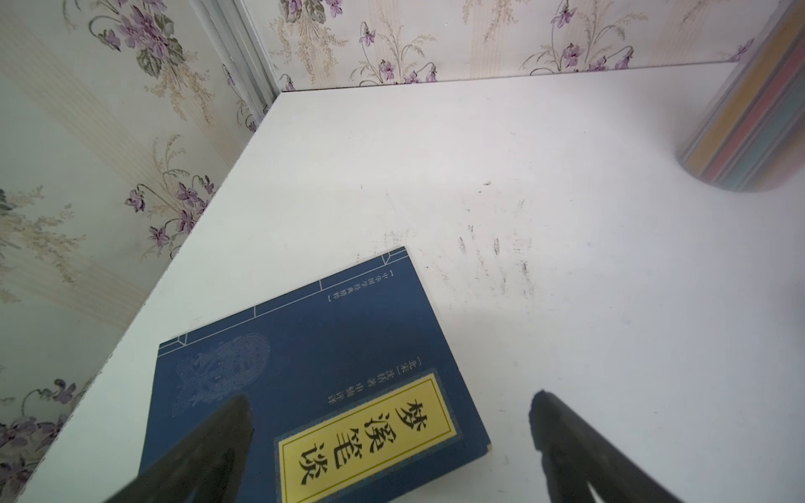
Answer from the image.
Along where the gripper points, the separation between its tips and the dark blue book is 2.6 inches.
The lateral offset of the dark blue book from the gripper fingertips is 1.5 inches left.
